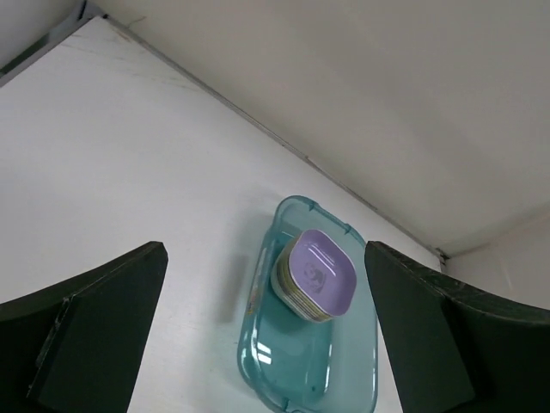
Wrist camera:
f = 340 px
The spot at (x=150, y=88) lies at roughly 64 cm from the camera.
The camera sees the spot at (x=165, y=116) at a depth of 63 cm.
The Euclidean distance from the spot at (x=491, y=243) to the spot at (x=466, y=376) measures 113 cm.
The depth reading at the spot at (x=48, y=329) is 7 cm.
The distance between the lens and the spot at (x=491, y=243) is 102 cm.
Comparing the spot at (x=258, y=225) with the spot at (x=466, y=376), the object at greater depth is the spot at (x=258, y=225).
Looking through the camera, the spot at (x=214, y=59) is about 71 cm away.
